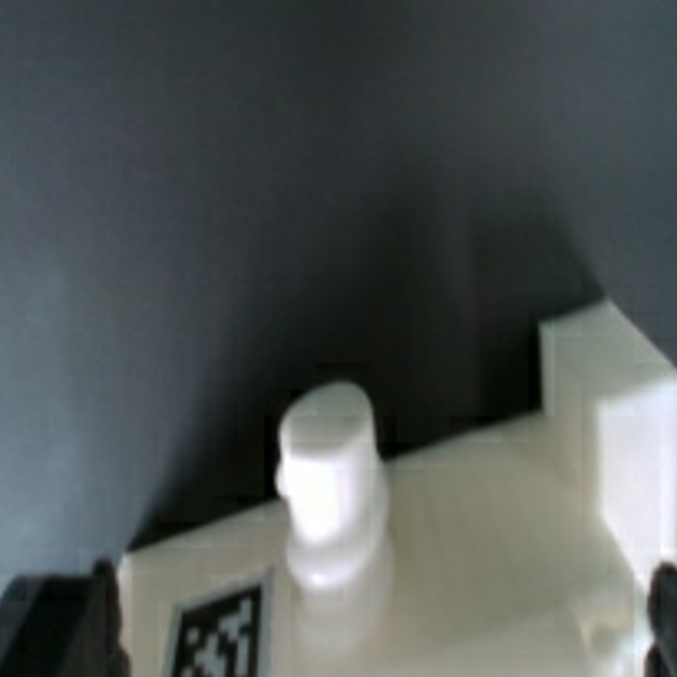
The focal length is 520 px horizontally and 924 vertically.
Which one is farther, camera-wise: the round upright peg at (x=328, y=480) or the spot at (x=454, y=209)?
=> the spot at (x=454, y=209)
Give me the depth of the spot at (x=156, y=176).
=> 12.8 cm
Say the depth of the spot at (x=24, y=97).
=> 12.3 cm
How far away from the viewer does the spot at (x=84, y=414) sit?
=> 13.9 cm
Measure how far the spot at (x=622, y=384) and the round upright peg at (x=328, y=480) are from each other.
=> 7.0 cm
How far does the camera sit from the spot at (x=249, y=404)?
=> 14.2 cm
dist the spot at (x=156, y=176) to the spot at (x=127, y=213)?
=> 0.9 cm
